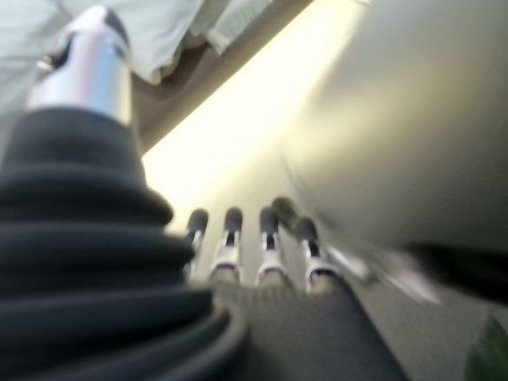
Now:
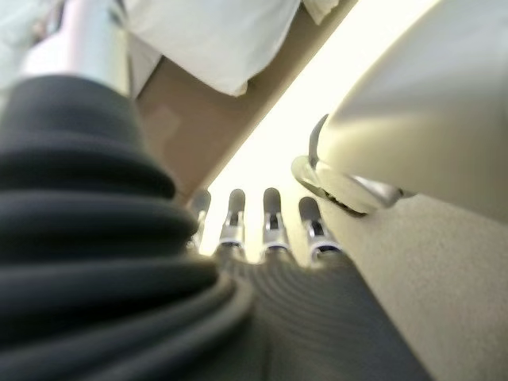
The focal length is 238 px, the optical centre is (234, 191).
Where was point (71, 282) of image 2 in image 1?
on the gripper
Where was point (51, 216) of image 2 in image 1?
on the gripper
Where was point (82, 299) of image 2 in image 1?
on the gripper
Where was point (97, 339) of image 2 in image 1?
on the gripper
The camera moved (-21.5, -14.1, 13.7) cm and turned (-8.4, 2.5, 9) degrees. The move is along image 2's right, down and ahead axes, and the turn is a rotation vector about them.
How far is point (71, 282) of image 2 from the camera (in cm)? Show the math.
Same point in image 1: it moves with the camera, so can't triangulate
Depth by eye ≈ 4.5 cm
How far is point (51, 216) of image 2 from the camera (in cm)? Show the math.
Same point in image 1: it moves with the camera, so can't triangulate
Depth by eye ≈ 4.6 cm
